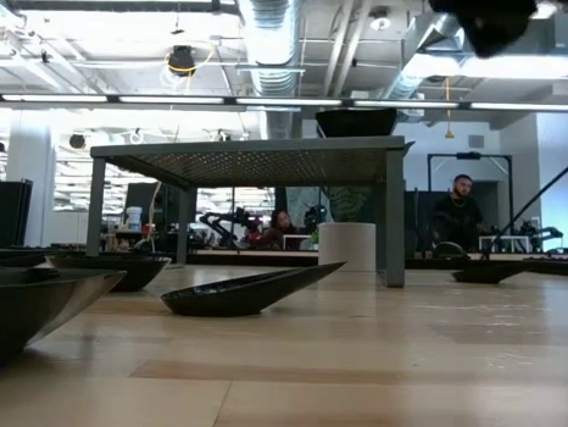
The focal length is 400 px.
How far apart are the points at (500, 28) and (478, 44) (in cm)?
1.9
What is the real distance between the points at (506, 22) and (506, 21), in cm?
0.2
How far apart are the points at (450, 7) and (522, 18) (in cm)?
5.9
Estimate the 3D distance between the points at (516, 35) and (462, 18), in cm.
5.1
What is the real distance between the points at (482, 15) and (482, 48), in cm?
8.2
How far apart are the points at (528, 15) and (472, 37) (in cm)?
7.0
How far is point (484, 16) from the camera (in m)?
0.262
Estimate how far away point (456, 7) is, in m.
0.252
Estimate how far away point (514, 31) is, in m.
0.301
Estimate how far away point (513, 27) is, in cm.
27.9
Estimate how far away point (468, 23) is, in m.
0.333
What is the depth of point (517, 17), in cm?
26.7
